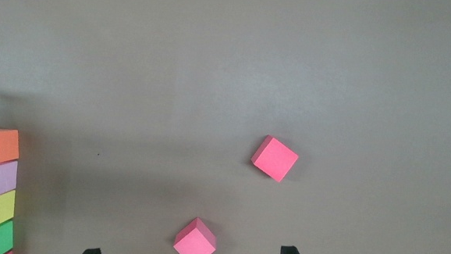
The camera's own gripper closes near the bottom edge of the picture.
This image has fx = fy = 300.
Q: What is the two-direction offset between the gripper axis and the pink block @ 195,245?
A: 0.016 m left, 0.182 m down.
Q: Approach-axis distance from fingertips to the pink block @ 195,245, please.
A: About 0.393 m.
